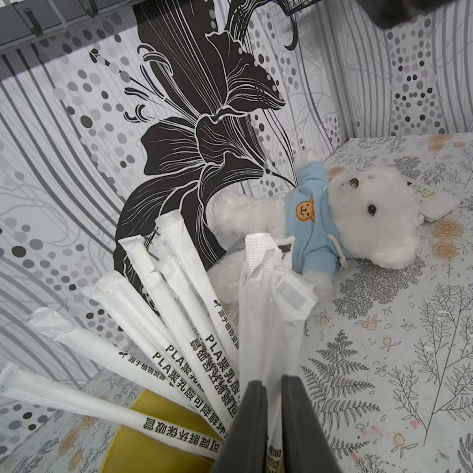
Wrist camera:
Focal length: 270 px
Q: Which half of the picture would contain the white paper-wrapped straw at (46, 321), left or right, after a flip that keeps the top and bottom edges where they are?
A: Right.
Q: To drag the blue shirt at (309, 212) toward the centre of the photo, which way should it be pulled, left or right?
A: Left.
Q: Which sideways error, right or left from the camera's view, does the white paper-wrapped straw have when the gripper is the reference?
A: Left.
